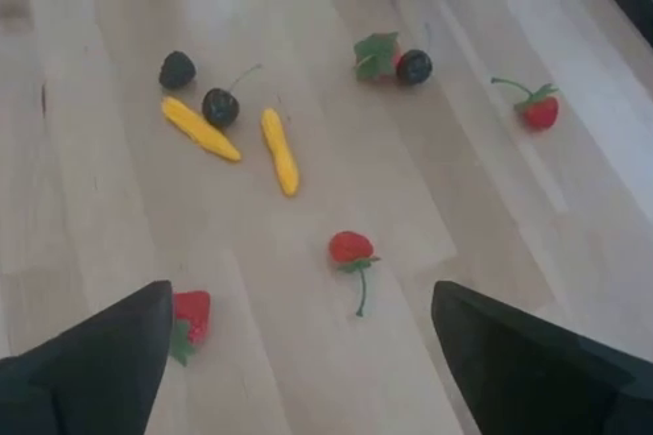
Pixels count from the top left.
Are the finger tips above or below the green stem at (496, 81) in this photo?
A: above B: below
B: below
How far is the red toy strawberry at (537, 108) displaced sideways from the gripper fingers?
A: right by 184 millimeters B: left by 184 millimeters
A: right by 184 millimeters
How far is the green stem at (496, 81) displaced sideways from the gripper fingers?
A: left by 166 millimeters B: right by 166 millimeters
B: right by 166 millimeters
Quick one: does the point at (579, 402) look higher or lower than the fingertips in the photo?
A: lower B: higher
A: lower
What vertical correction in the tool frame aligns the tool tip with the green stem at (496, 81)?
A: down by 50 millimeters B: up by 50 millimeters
B: up by 50 millimeters
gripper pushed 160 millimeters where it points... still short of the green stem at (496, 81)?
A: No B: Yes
B: Yes
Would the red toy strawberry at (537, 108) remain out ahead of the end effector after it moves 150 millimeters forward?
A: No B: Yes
B: Yes
